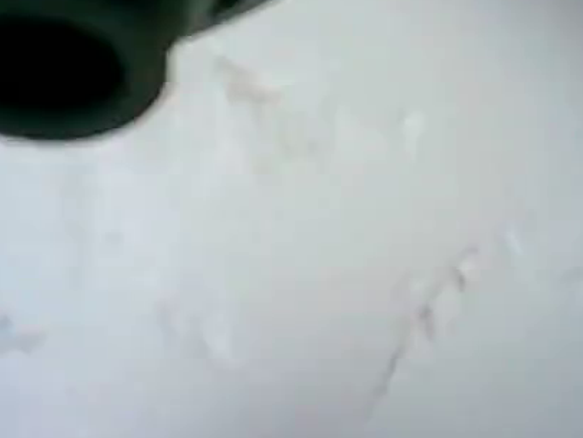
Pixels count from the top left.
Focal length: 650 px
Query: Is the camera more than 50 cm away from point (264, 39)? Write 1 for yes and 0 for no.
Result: 0
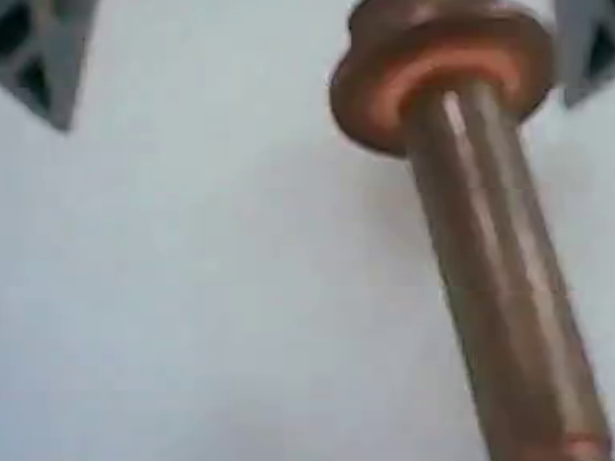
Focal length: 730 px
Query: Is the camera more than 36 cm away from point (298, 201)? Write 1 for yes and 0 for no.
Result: 0
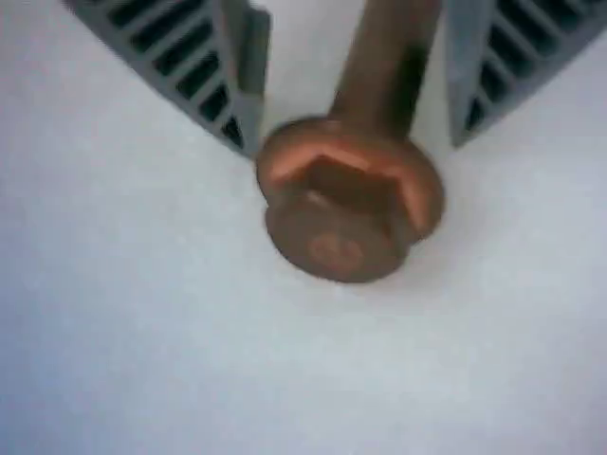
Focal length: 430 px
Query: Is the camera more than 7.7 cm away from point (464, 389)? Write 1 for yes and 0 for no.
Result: 1
